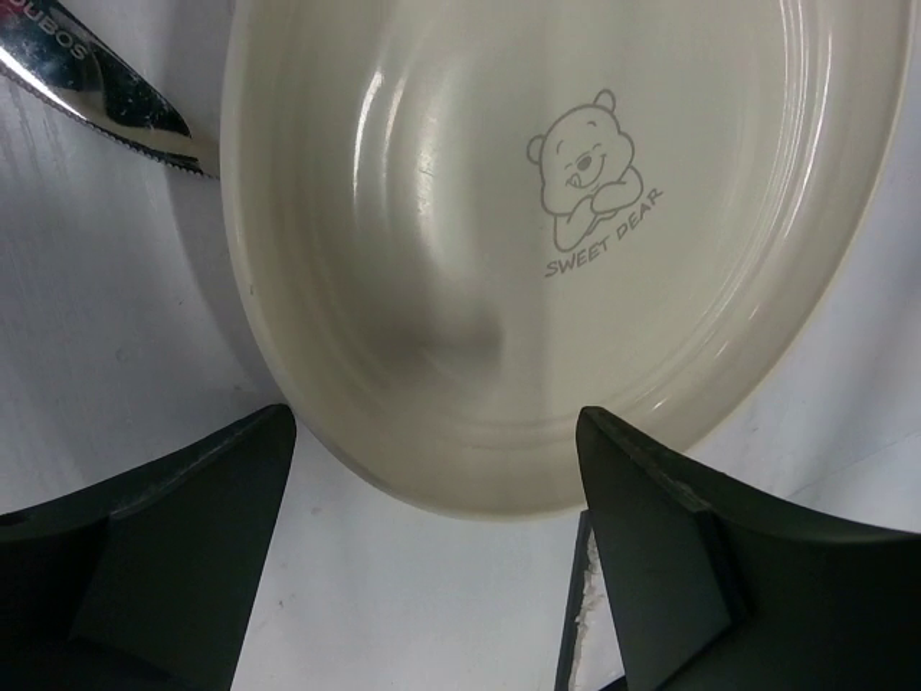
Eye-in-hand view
[request] To slide the knife at [52, 56] away from the centre of the photo, which side of it should I push, left or right?
A. right
B. left
[reply] A. right
[request] Assuming grippers parked at each side edge of the image and the closer one picks things up, will the left gripper pick up the knife at [52, 56]?
A. no
B. yes
[reply] B. yes
